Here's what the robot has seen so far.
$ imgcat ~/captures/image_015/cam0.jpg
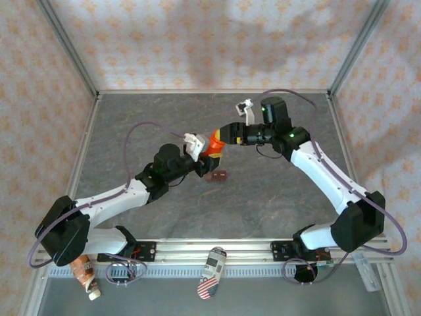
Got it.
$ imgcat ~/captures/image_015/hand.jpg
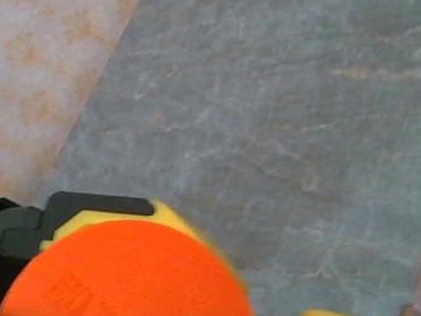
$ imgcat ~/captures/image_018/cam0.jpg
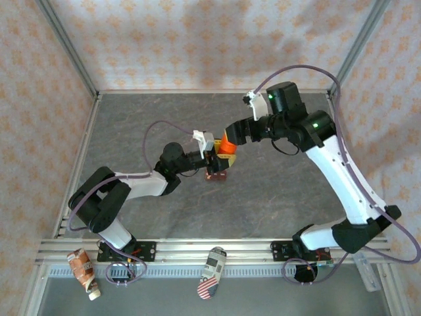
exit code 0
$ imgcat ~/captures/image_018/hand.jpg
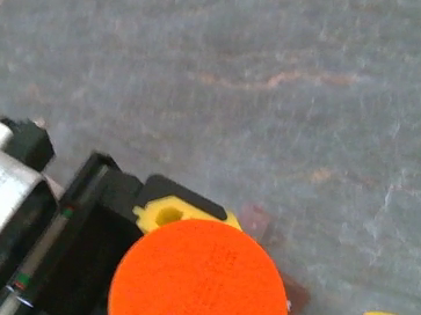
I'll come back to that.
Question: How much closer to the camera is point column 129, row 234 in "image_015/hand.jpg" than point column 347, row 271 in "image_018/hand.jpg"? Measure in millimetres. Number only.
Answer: 307

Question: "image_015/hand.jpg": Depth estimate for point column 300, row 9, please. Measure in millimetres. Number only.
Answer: 470

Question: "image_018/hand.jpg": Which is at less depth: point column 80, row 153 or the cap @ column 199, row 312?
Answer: cap @ column 199, row 312

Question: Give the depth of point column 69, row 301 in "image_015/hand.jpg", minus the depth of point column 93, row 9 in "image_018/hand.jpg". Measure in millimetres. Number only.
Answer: -509

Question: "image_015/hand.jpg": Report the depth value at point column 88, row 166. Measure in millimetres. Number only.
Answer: 627

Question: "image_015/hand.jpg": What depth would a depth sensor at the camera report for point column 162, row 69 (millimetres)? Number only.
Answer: 587

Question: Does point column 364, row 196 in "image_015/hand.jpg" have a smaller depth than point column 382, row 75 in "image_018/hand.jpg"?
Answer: Yes.

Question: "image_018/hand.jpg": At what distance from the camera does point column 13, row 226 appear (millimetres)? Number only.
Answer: 138

